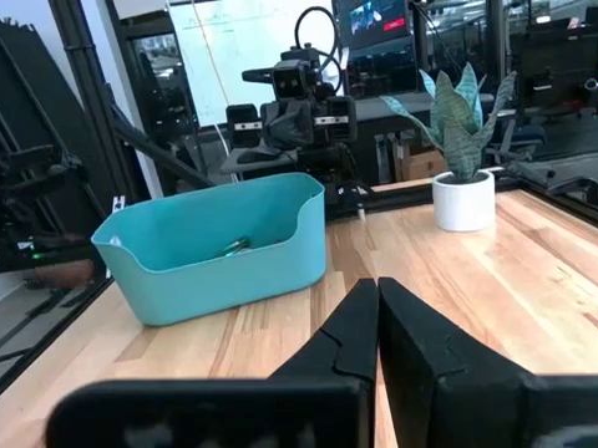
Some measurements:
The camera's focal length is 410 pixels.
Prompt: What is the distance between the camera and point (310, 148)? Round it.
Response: Roughly 0.71 meters.

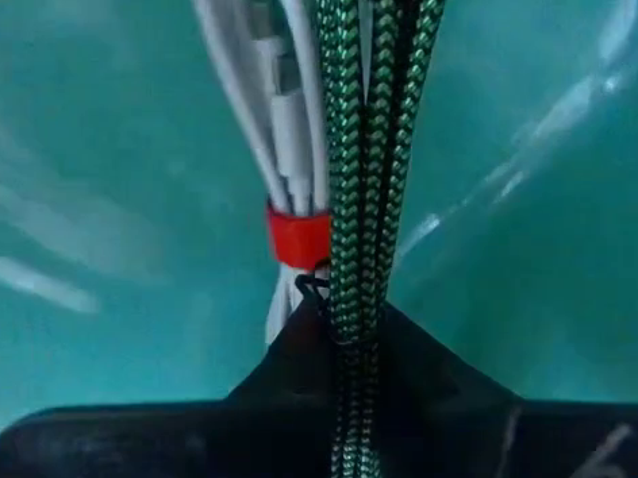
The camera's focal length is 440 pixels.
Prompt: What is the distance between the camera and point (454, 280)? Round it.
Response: Roughly 0.13 meters.

